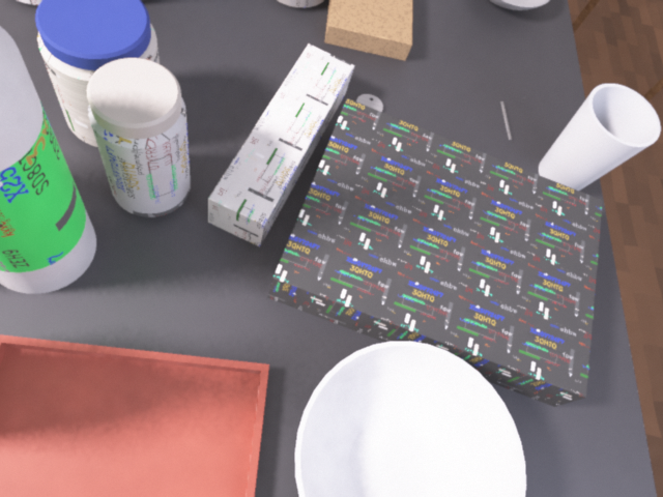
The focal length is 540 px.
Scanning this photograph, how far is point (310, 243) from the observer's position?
0.401 meters

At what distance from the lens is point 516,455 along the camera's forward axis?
0.354 m

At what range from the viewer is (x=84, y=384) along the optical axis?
1.199ft

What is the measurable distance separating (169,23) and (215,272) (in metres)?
0.266

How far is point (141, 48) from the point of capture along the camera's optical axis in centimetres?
37.5

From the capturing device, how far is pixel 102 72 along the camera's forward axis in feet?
1.109

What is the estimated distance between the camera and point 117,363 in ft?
1.231

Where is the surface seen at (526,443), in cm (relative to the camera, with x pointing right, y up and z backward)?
(15.1, -15.1, -41.4)

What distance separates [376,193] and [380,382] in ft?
0.487

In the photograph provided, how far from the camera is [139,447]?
0.356 meters

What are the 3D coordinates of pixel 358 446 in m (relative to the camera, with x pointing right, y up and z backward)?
(0.020, -0.142, -0.383)

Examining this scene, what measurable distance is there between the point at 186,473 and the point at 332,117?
0.328 metres

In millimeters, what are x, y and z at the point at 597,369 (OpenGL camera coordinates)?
(225, -102, -454)

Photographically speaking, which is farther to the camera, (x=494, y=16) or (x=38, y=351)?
(x=494, y=16)

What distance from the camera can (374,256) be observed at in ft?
1.337

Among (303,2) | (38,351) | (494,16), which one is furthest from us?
(494,16)

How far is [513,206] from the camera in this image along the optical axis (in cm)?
45.5

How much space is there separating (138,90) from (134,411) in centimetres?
21.2

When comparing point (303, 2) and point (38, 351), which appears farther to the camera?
point (303, 2)

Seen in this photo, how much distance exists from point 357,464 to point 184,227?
0.737 ft

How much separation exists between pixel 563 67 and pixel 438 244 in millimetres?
329

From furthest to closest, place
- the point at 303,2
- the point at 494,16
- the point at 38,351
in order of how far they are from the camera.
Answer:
the point at 494,16 → the point at 303,2 → the point at 38,351
